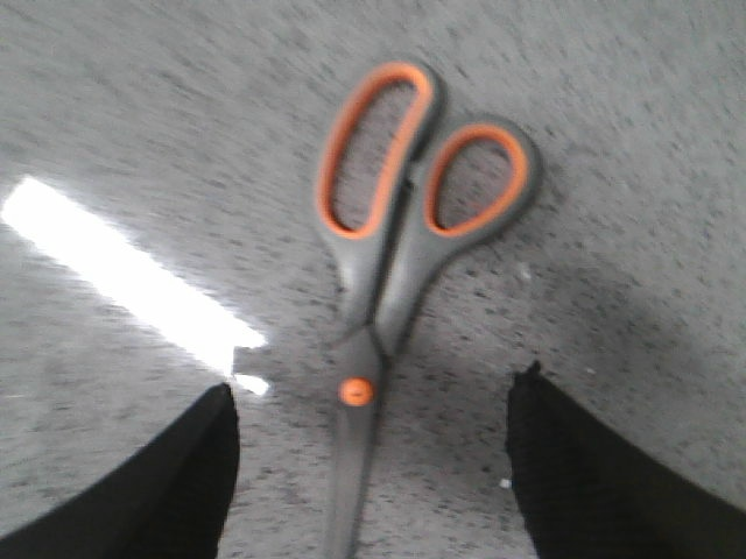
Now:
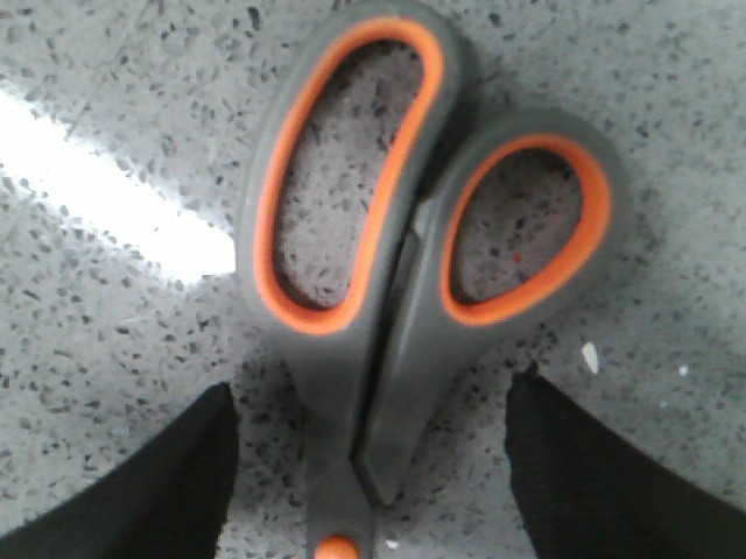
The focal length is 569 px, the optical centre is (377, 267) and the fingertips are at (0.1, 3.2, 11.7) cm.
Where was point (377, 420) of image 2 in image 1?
[384, 297]
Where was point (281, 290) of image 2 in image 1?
[331, 217]
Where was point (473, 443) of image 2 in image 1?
[448, 325]
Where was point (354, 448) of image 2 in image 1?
[370, 317]
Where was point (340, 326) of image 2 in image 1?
[364, 234]
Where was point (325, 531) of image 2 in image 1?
[349, 376]
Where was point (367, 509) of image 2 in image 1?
[377, 363]
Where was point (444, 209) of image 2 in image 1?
[429, 168]
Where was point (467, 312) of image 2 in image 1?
[441, 229]
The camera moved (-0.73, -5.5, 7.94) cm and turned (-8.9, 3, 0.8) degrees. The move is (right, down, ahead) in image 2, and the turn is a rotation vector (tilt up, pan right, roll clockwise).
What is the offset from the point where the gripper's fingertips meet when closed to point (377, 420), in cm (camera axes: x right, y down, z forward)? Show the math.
Same point in image 1: (384, 297)
Lens distortion: small
With the camera's turn undone = (384, 297) rotated by (8.9, -3, -0.8) degrees = (354, 208)
Parallax in y = 208 - 420 = -212 px
Pixels from centre = 208 - 267 = -59 px
Depth = (focal length × move down - pixels from centre × move ahead) / parallax = (569 × (-5.5) - (-59) × 7.94) / (-212) = (-3129.5 - (-468.46)) / (-212) = -2661.04 / (-212) = 12.6 cm
Right of the camera = (x - centre x) × depth / focal length = (377 - 377) × 12.6 / 569 = 0.0 cm
Down from the camera = (y - centre y) × depth / focal length = (420 - 267) × 12.6 / 569 = 3.4 cm
Offset = (right, down, depth) - fingertips = (0.0, 3.4, 12.6) - (0.1, 3.2, 11.7) = (-0.1, 0.2, 0.9) cm
Between the fingers? maybe
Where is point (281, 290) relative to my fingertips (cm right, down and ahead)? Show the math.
Same point in image 1: (331, 217)
Lens distortion: small
With the camera's turn undone = (331, 217) rotated by (8.9, -3, -0.8) degrees = (298, 126)
Parallax in y = 126 - 290 = -164 px
Pixels from centre = 126 - 267 = -141 px
Depth = (focal length × move down - pixels from centre × move ahead) / parallax = (569 × (-5.5) - (-141) × 7.94) / (-164) = (-3129.5 - (-1119.54)) / (-164) = -2009.96 / (-164) = 12.3 cm
Right of the camera = (x - centre x) × depth / focal length = (281 - 377) × 12.3 / 569 = -2.1 cm
Down from the camera = (y - centre y) × depth / focal length = (290 - 267) × 12.3 / 569 = 0.5 cm
Offset = (right, down, depth) - fingertips = (-2.1, 0.5, 12.3) - (0.1, 3.2, 11.7) = (-2.2, -2.7, 0.6) cm
Between the fingers? no
